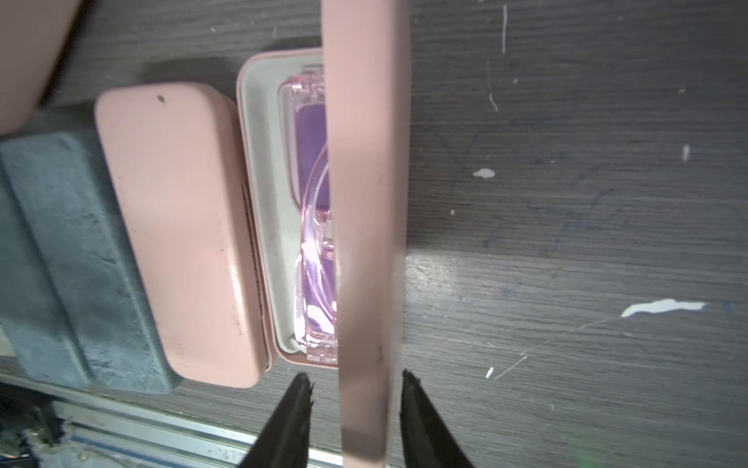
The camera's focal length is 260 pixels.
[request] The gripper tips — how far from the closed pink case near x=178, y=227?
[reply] ~11.6 centimetres
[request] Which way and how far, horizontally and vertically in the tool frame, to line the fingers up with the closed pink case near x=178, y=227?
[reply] left by 9.5 centimetres, up by 3.1 centimetres
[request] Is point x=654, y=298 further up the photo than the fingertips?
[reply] yes
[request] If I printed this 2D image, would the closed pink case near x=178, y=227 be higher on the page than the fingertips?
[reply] yes
